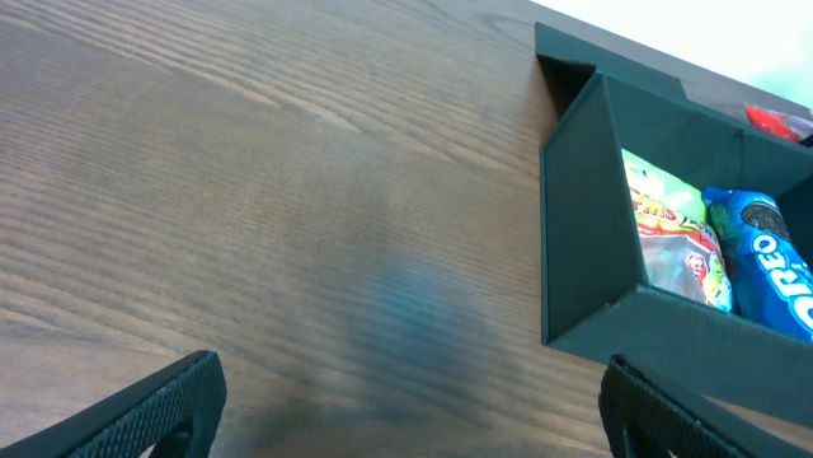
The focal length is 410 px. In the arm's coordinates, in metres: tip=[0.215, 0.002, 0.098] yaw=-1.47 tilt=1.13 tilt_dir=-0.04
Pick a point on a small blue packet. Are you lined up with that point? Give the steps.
Small blue packet: at (769, 272)
Going straight down, the gripper lands at: (336, 453)
Gap right in the picture ≈ 0.272 m
Gap up in the picture ≈ 0.114 m
Picture right, in the arm's axes = (cos(yaw), sin(yaw)) = (cos(-1.47), sin(-1.47)) = (0.101, -0.995)
Picture up, in the arm's axes = (-sin(yaw), cos(yaw)) = (0.995, 0.101)
Move = gap right × picture right + gap up × picture up = 0.272 × (0.101, -0.995) + 0.114 × (0.995, 0.101) = (0.141, -0.259) m
Goal = tip + move = (0.215, 0.002) + (0.141, -0.259) = (0.356, -0.257) m
Distance to move = √(0.141² + (-0.259)²) = 0.295 m
Lined up (within 0.02 m)? 0.295 ≥ 0.02, so no
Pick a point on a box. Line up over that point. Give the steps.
Box: at (611, 316)
Going straight down, the gripper lands at: (336, 453)
Gap right in the picture ≈ 0.120 m
Gap up in the picture ≈ 0.058 m
Picture right, in the arm's axes = (cos(yaw), sin(yaw)) = (cos(-1.47), sin(-1.47)) = (0.101, -0.995)
Picture up, in the arm's axes = (-sin(yaw), cos(yaw)) = (0.995, 0.101)
Move = gap right × picture right + gap up × picture up = 0.120 × (0.101, -0.995) + 0.058 × (0.995, 0.101) = (0.070, -0.114) m
Goal = tip + move = (0.215, 0.002) + (0.070, -0.114) = (0.285, -0.112) m
Distance to move = √(0.070² + (-0.114)²) = 0.134 m
Lined up to begin with (within 0.02 m)? 0.134 ≥ 0.02, so no
